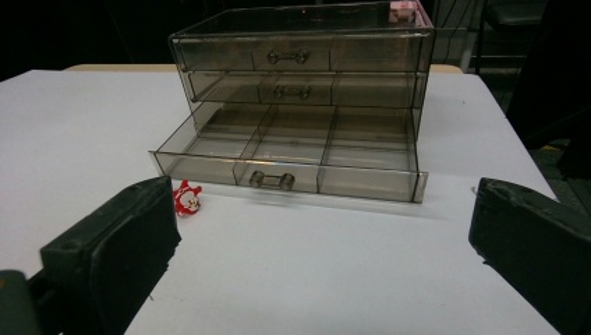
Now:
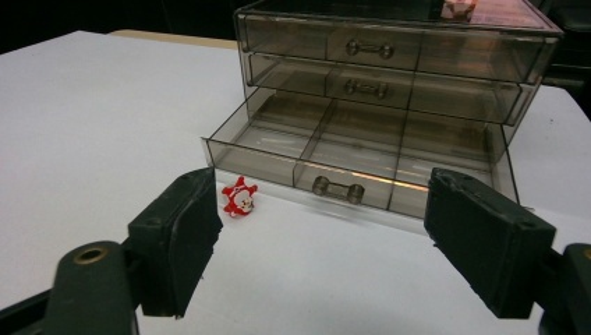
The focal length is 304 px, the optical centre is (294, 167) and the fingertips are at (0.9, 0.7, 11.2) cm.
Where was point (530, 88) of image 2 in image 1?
[422, 75]
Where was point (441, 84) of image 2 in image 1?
[354, 80]
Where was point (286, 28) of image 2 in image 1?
[216, 47]
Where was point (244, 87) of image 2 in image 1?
[189, 103]
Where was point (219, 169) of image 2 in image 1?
[173, 179]
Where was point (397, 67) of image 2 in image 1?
[316, 70]
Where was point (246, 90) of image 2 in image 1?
[191, 105]
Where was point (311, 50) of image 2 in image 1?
[241, 64]
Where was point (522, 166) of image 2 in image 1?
[435, 143]
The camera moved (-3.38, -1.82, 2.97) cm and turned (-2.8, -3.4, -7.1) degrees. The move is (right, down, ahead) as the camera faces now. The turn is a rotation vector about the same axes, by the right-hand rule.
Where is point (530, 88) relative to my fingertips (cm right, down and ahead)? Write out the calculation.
In image 1: (422, 75)
Lens distortion: small
Corrected for the turn = (422, 75) rotated by (2.8, 3.4, 7.1) degrees = (458, 74)
Shift in x = 458 - 530 = -72 px
Pixels from centre = 458 - 294 = 164 px
Depth = (focal length · move right - pixels from centre · move ahead) / shift = (304 · (-3.38) - 164 · 2.97) / (-72) = (-1027.52 - 487.08) / (-72) = -1514.6 / (-72) = 21.0 cm
Right of the camera = (x - centre x) · depth / focal length = (530 - 294) · 21.0 / 304 = 16.3 cm
Down from the camera = (y - centre y) · depth / focal length = (88 - 167) · 21.0 / 304 = -5.5 cm
From the fingertips = (right, down, depth) - fingertips = (16.3, -5.5, 21.0) - (0.9, 0.7, 11.2) = (15.4, -6.2, 9.8) cm
Between the fingers? no
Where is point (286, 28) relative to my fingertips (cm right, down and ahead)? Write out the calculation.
In image 1: (216, 47)
Lens distortion: small
Corrected for the turn = (216, 47) rotated by (2.8, 3.4, 7.1) degrees = (250, 23)
Shift in x = 250 - 286 = -36 px
Pixels from centre = 250 - 294 = -44 px
Depth = (focal length · move right - pixels from centre · move ahead) / shift = (304 · (-3.38) - (-44) · 2.97) / (-36) = (-1027.52 - (-130.68)) / (-36) = -896.84 / (-36) = 24.9 cm
Right of the camera = (x - centre x) · depth / focal length = (286 - 294) · 24.9 / 304 = -0.7 cm
Down from the camera = (y - centre y) · depth / focal length = (28 - 167) · 24.9 / 304 = -11.4 cm
From the fingertips = (right, down, depth) - fingertips = (-0.7, -11.4, 24.9) - (0.9, 0.7, 11.2) = (-1.6, -12.1, 13.7) cm
Between the fingers? no
